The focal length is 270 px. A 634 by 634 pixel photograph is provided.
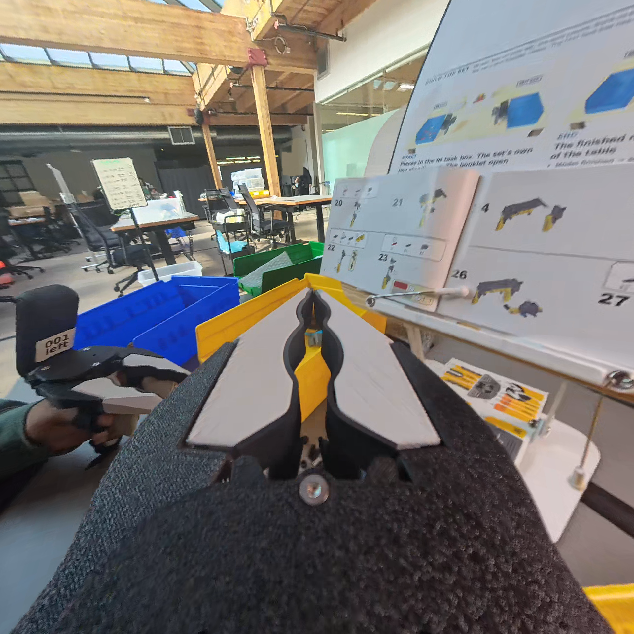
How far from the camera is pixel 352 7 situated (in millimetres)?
3918

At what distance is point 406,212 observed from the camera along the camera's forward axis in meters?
0.263

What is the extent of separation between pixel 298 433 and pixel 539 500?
24.2 cm

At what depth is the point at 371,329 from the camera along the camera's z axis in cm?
10.3

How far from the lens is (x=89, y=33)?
3.339 m

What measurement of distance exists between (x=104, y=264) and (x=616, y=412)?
5.700 meters

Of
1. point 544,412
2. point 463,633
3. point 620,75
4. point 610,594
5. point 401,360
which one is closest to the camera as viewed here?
point 463,633

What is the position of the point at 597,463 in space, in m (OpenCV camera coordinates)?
(0.292, 0.152, 0.276)

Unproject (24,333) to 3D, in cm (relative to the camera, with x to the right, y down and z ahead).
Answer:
(-28.5, 1.6, 25.9)

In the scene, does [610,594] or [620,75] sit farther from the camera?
[620,75]

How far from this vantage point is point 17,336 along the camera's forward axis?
263mm

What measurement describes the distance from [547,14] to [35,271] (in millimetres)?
6301

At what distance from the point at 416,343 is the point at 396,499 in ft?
1.026

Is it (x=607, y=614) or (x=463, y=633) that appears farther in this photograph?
(x=607, y=614)

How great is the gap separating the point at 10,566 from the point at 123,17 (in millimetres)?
5660

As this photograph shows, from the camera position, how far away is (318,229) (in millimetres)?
3613

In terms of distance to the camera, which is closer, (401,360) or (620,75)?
(401,360)

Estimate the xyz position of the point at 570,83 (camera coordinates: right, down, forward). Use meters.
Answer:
(0.188, -0.173, 0.197)

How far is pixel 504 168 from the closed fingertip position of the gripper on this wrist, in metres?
0.204

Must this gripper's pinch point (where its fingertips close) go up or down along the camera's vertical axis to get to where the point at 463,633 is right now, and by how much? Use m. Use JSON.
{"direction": "down", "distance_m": 0.058}

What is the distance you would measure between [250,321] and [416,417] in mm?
455

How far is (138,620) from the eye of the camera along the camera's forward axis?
3.7 cm

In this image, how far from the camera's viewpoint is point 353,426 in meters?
0.068

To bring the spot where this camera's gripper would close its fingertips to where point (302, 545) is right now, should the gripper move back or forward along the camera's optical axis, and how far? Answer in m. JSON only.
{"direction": "back", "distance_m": 0.108}

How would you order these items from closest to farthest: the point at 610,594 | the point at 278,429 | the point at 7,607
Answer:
the point at 278,429 < the point at 610,594 < the point at 7,607

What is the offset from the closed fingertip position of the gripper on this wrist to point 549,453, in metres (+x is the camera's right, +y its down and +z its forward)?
(0.250, 0.161, 0.133)

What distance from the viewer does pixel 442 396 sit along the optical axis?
0.076 metres
